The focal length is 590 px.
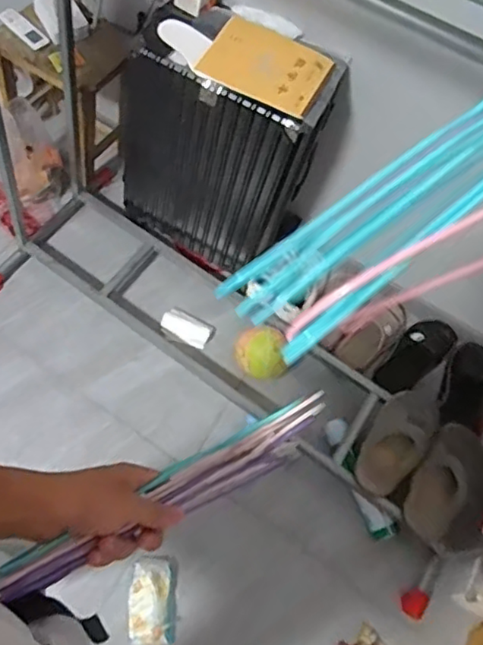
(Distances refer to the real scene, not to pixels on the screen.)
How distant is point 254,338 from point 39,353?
0.606 meters

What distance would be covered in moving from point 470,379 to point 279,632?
87.4 cm

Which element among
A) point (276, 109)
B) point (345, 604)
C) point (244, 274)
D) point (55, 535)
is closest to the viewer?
point (244, 274)

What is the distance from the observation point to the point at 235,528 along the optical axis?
155.5 cm

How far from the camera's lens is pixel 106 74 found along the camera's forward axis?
1.481m

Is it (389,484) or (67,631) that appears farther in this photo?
(389,484)

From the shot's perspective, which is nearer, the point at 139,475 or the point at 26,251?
the point at 139,475

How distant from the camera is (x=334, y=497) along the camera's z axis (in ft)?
5.201

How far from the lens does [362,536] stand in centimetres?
157.0

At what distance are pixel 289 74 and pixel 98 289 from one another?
86.5cm

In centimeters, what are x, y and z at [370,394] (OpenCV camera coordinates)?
(32.4, 17.4, 166.5)

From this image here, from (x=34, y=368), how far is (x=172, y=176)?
0.663 metres

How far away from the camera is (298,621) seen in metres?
1.518

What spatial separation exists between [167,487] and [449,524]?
1.108m

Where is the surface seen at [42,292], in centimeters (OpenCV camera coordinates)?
(-60.2, -9.3, 172.2)

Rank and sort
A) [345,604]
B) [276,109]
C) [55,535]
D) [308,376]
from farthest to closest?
[308,376], [345,604], [276,109], [55,535]

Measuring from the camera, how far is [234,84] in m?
1.241

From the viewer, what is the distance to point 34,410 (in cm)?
158.0

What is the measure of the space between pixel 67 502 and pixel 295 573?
1148mm

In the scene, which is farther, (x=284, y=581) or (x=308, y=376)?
(x=308, y=376)

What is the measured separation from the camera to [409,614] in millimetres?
1543

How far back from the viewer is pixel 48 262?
5.780ft

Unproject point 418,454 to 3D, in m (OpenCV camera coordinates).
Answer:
(0.412, 0.303, 1.574)
